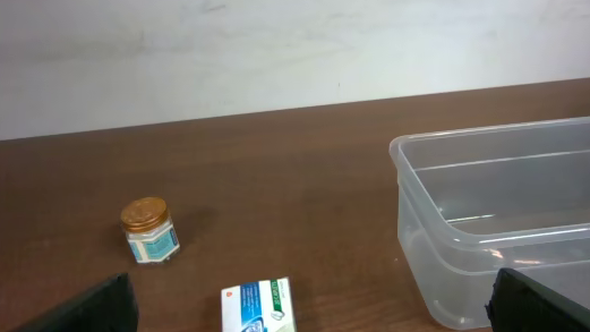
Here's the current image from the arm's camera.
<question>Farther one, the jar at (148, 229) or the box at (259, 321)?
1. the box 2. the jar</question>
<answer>2</answer>
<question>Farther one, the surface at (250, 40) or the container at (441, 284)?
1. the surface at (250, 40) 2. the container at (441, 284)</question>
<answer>1</answer>
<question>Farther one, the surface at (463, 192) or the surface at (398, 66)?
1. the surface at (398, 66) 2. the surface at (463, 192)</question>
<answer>1</answer>
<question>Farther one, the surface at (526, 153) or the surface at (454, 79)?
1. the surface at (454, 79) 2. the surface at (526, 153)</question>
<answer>1</answer>
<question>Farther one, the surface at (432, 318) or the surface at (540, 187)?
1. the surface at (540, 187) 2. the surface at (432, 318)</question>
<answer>1</answer>
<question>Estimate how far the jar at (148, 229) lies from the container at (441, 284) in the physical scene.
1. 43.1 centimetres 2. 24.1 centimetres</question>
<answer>2</answer>
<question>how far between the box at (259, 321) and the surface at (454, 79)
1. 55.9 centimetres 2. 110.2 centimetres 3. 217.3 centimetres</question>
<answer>1</answer>
